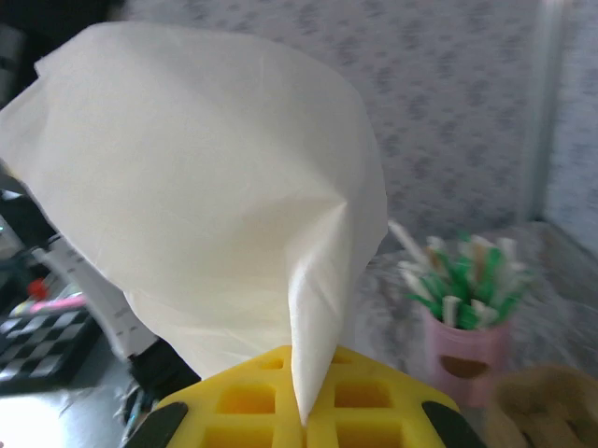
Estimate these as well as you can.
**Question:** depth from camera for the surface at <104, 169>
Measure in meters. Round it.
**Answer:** Approx. 0.09 meters

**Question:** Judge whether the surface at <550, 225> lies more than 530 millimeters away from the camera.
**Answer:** Yes

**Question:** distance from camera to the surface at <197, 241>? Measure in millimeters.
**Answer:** Approx. 87 millimeters

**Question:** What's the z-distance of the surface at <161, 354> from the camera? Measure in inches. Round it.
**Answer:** Approx. 21 inches

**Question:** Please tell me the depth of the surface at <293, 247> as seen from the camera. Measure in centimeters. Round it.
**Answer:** Approx. 8 centimeters

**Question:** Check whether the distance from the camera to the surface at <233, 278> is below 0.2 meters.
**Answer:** Yes

